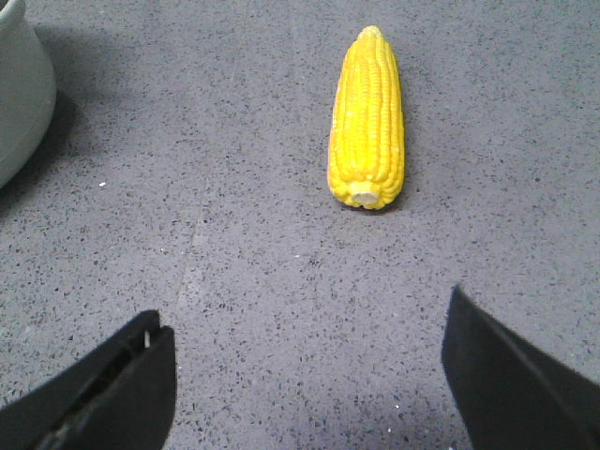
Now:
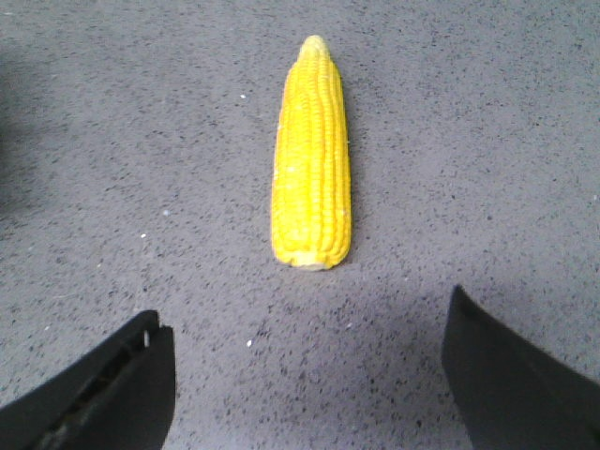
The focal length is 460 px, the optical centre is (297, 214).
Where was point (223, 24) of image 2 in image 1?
[288, 25]
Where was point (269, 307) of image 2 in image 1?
[321, 241]
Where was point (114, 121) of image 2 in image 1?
[188, 91]
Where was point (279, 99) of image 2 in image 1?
[336, 80]
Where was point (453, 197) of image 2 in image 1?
[501, 161]
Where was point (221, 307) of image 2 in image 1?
[275, 239]
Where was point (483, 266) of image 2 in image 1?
[533, 219]
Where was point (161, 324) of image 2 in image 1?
on the gripper
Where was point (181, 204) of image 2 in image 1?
[243, 156]
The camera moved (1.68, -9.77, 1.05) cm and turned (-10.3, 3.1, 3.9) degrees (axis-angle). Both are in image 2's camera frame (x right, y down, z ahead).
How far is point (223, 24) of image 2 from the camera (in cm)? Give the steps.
In image 1: (288, 25)
Lens distortion: small
Without the rotation = (288, 25) rotated by (10.3, -3.1, -3.9) degrees = (244, -79)
Disparity in y = -79 − 24 = -103 px
Pixels from centre = -79 − 214 = -293 px
Depth = (focal length × move down − pixels from centre × move ahead) / disparity = (460 × (-9.77) − (-293) × 1.05) / (-103) = (-4494.2 − (-307.65)) / (-103) = -4186.55 / (-103) = 40.6 cm
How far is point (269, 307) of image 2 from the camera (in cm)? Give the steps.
In image 1: (321, 241)
Lens distortion: small
Without the rotation = (321, 241) rotated by (10.3, -3.1, -3.9) degrees = (295, 157)
Disparity in y = 157 − 307 = -150 px
Pixels from centre = 157 − 214 = -57 px
Depth = (focal length × move down − pixels from centre × move ahead) / disparity = (460 × (-9.77) − (-57) × 1.05) / (-150) = (-4494.2 − (-59.85)) / (-150) = -4434.35 / (-150) = 29.6 cm
